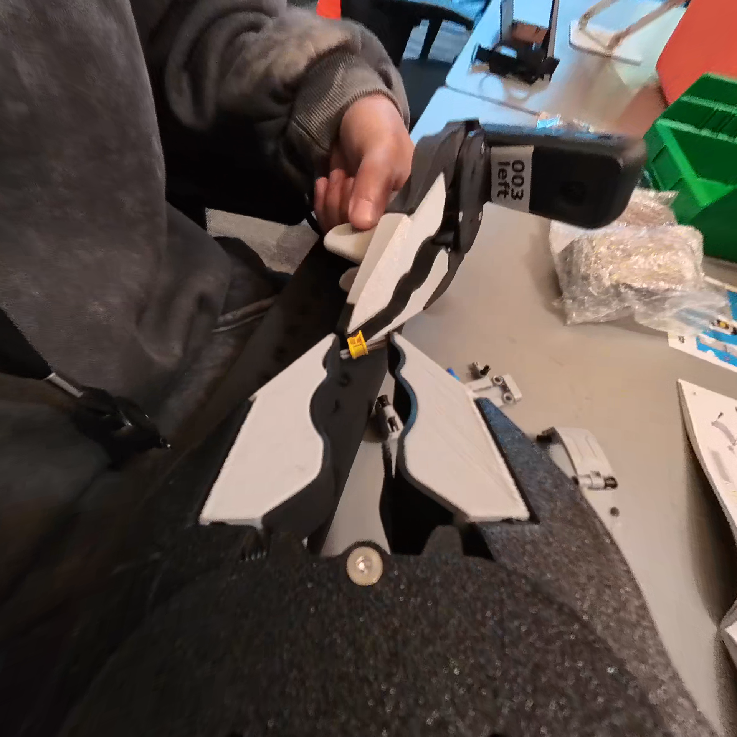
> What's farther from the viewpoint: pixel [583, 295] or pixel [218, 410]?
Pixel [583, 295], by depth.
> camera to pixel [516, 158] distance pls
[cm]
It's 19.2 cm away.
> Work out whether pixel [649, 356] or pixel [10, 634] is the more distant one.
The farther one is pixel [649, 356].
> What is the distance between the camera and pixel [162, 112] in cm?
Its depth is about 25.9 cm.
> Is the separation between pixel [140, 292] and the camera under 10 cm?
No.
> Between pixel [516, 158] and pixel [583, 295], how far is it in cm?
It comes to 14.2 cm.
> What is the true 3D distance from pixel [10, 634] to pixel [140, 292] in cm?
I get 18.0 cm.
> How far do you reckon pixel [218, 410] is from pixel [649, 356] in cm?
Estimated: 35.9 cm.
